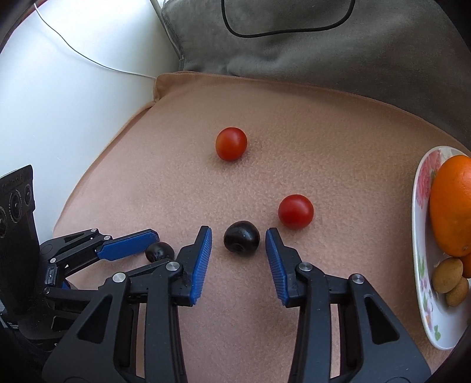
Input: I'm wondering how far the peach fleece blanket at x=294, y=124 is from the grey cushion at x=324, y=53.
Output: 9.2 cm
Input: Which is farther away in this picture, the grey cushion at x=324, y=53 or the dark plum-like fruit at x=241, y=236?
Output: The grey cushion
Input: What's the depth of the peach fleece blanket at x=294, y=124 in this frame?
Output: 17.9 cm
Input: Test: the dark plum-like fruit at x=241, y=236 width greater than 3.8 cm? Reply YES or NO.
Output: NO
